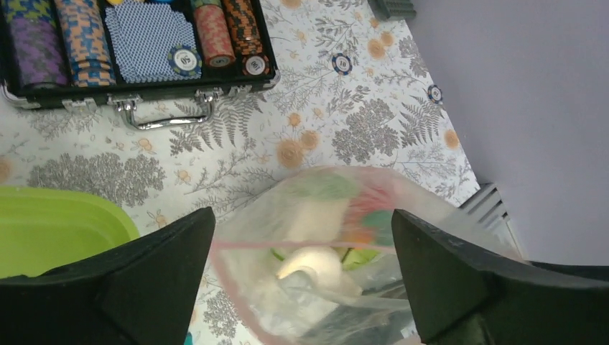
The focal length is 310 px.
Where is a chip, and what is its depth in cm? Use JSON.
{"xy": [184, 60], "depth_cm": 38.4}
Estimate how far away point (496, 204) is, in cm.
66.4
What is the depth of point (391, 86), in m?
0.577
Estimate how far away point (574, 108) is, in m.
0.509
